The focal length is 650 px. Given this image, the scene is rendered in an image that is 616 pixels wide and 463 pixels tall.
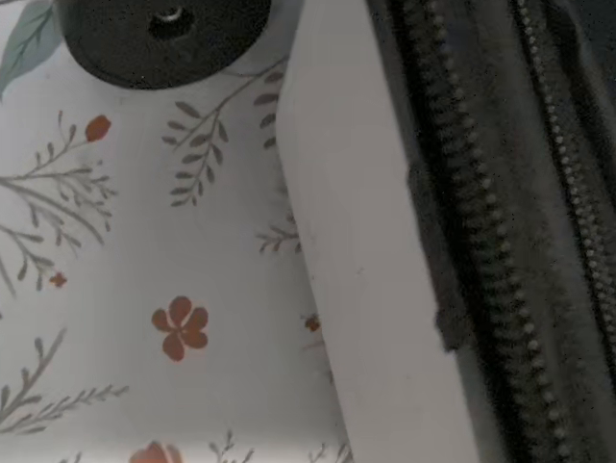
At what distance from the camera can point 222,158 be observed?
21.1 centimetres

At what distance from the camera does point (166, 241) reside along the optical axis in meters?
0.199

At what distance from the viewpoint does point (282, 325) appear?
7.66 inches

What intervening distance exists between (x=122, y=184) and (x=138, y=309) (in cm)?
3.7

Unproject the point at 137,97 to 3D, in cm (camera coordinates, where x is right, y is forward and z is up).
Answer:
(-5.2, 21.4, 3.6)

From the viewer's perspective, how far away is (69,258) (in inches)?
7.55

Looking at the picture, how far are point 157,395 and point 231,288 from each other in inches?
1.45

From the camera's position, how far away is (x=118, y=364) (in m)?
0.183

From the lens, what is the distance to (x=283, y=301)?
197 mm

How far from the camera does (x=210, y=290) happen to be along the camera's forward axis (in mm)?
195

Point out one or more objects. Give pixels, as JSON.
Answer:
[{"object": "white shell", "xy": [366, 291]}]

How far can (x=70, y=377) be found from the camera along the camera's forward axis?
18.0 centimetres

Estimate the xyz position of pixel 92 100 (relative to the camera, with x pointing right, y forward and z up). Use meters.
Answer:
(-0.065, 0.211, 0.035)
